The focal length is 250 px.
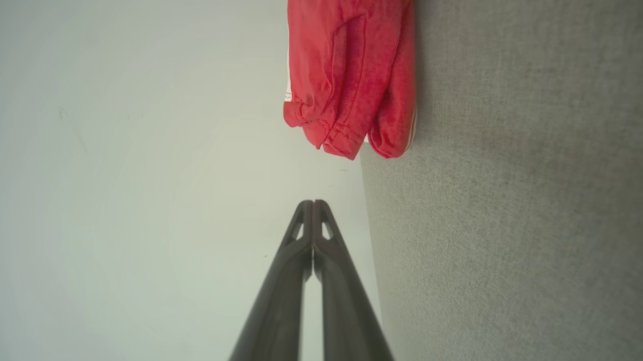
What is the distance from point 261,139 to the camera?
473mm

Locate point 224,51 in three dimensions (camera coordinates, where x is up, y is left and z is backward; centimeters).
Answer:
(21.6, 16.3, -41.5)

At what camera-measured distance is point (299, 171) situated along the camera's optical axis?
1.700 ft

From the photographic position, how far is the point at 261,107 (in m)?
0.448

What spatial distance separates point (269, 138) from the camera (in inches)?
18.69

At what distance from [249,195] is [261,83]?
22.4cm

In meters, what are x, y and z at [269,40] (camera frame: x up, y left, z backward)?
(0.229, 0.085, -0.406)

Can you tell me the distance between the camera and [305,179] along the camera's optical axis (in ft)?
1.734

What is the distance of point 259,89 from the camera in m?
0.435

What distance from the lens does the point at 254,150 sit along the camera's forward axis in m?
0.480

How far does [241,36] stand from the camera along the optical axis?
15.97 inches

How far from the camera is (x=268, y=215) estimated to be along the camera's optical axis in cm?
54.8

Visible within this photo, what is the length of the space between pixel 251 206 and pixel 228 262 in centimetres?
16.6

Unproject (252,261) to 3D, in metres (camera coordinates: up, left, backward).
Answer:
(-0.194, 0.165, -0.596)

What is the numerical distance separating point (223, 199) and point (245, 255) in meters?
0.155
